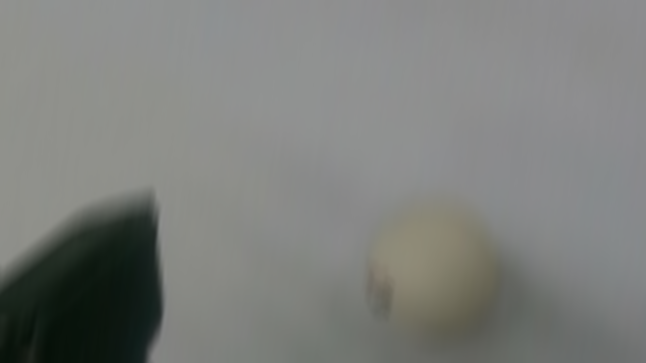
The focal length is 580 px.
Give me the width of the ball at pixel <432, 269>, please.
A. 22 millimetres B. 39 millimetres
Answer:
B.
